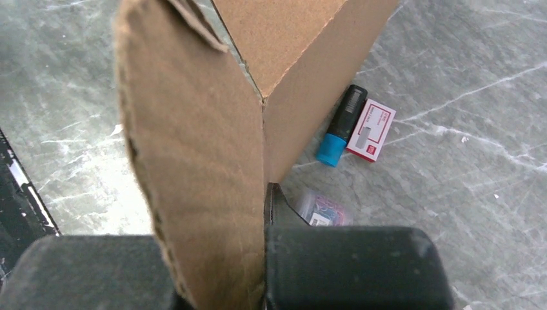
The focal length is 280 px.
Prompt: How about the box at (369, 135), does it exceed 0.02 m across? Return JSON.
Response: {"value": true}

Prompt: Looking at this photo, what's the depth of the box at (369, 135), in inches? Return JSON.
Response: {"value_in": 13}

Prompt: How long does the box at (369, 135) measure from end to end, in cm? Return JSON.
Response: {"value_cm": 7}

